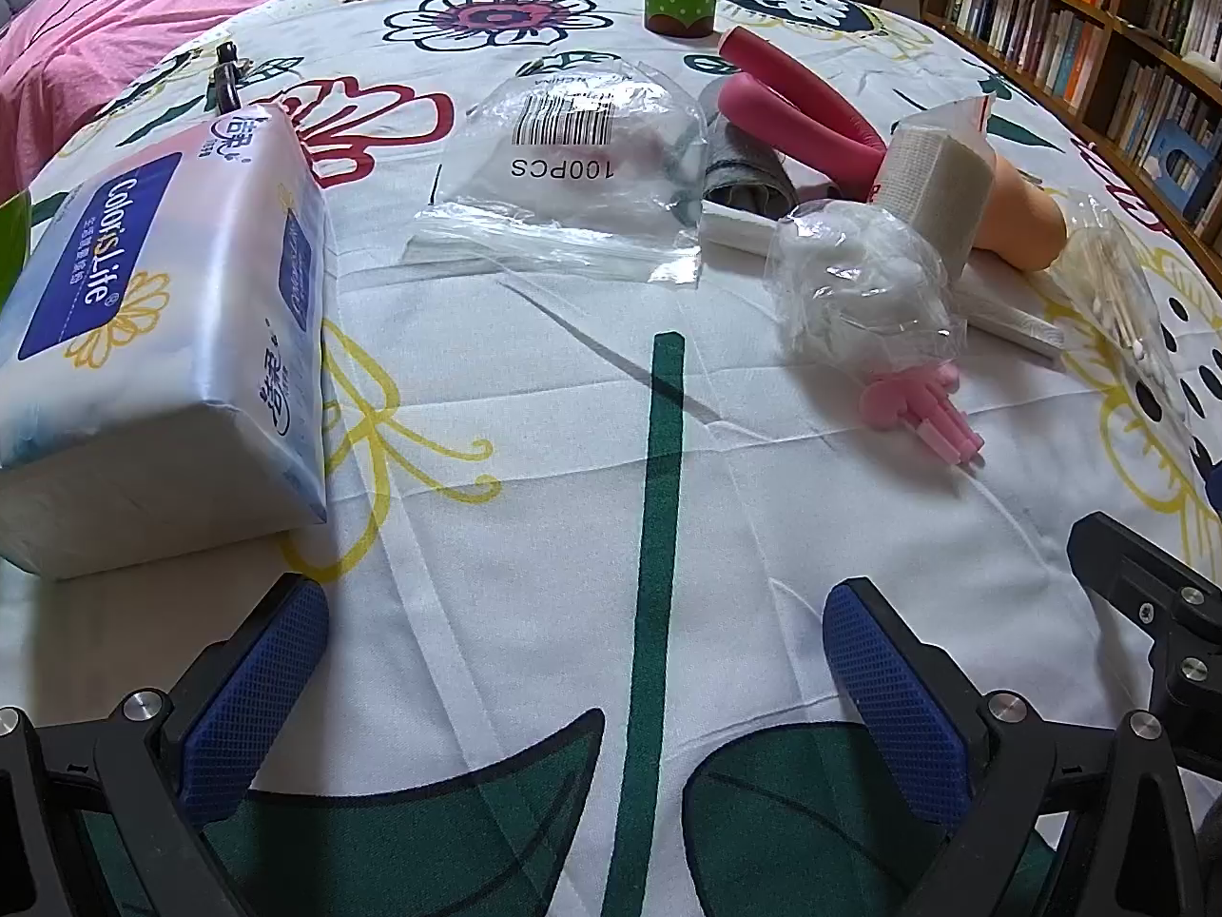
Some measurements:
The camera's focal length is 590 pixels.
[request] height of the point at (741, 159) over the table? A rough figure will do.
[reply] approx. 2 cm
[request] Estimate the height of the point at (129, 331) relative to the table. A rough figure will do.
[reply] approx. 5 cm
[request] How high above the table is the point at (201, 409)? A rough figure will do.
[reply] approx. 5 cm
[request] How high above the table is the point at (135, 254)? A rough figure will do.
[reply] approx. 5 cm
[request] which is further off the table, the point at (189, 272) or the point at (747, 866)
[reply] the point at (189, 272)
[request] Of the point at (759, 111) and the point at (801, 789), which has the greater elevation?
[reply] the point at (759, 111)
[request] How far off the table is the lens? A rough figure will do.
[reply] approx. 11 cm
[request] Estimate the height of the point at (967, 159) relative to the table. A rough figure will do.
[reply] approx. 5 cm
